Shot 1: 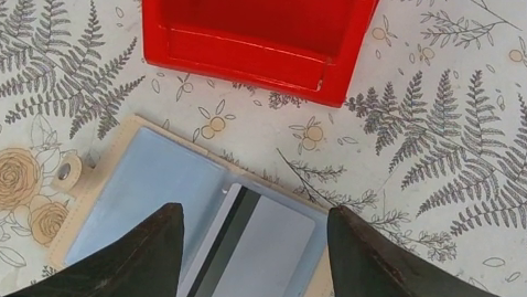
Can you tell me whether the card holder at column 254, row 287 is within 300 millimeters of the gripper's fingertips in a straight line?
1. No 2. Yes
2.
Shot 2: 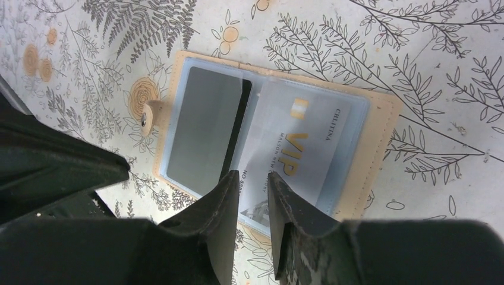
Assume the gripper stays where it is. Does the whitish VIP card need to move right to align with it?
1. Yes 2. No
2.
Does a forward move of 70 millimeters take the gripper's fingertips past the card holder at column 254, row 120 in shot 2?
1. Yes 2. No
1.
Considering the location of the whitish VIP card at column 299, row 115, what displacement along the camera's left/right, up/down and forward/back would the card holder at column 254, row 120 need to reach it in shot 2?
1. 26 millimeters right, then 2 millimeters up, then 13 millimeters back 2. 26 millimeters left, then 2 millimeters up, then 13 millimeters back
1.
